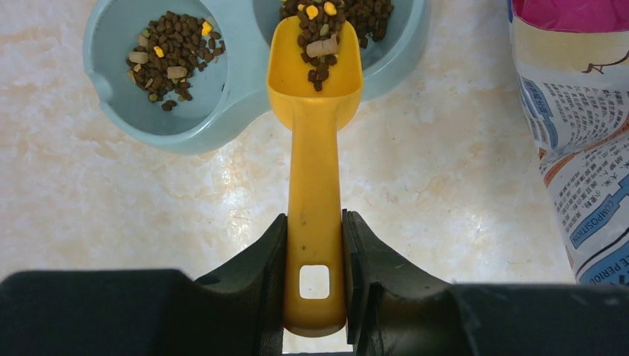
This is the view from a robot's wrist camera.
What is the distance between the spot at pixel 132,33 and the spot at pixel 157,27, measured point to point? Give it in centimeters. Write numbers in words.
Answer:
Two centimetres
What is the distance between the spot at pixel 461,260 and the spot at pixel 400,136, measured point to point? Give it in centimeters. Write numbers in words.
Answer:
Fourteen centimetres
What is the distance between the spot at pixel 130,76 and the spot at pixel 314,111, measured point to point? Give it in centimeters. Write numbers in words.
Answer:
Twenty-three centimetres
Depth check: which is nearer the camera, the spot at pixel 132,33 or the spot at pixel 313,238?
Answer:
The spot at pixel 313,238
Is the spot at pixel 157,27 more in the foreground than the spot at pixel 314,111?
Answer:
No
What distance is the spot at pixel 461,260 from the camera at? Give it in centimeters. Write numbers in words.
Answer:
Thirty-one centimetres
What's the distance from my viewpoint to the spot at pixel 130,76? Give it in centimeters. Write numbers in words.
Answer:
Thirty centimetres
how far away is the spot at pixel 400,136 from the camera in this shot
Give it in centimeters. Write numbers in words.
Answer:
Thirty centimetres
